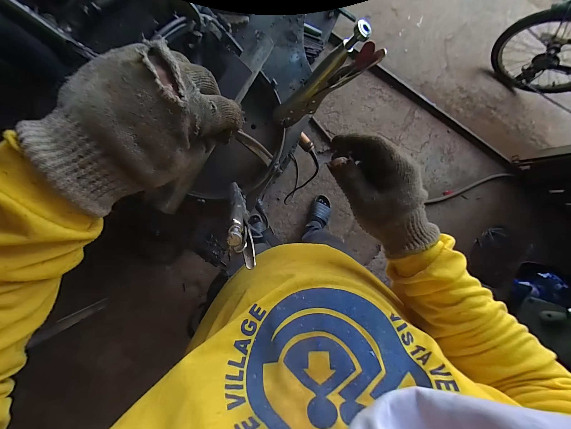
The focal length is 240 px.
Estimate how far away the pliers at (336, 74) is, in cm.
29.5
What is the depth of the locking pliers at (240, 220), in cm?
28.5
